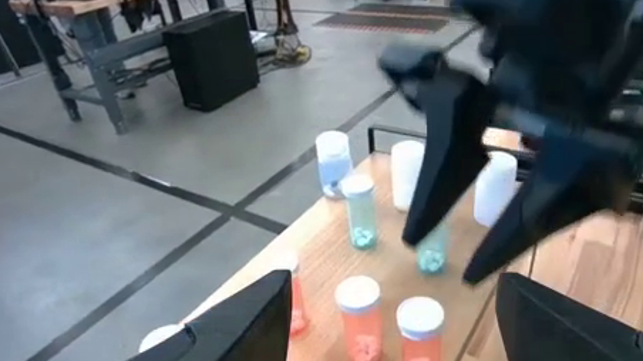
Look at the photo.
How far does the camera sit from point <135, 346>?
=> About 1.67 metres
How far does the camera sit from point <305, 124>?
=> About 3.13 metres
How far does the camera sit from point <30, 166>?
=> About 3.08 metres
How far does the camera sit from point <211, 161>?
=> About 2.85 metres
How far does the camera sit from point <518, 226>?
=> About 0.22 metres
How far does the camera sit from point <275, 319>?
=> About 0.09 metres
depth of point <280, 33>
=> About 4.64 metres
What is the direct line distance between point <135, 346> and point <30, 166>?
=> About 1.95 metres
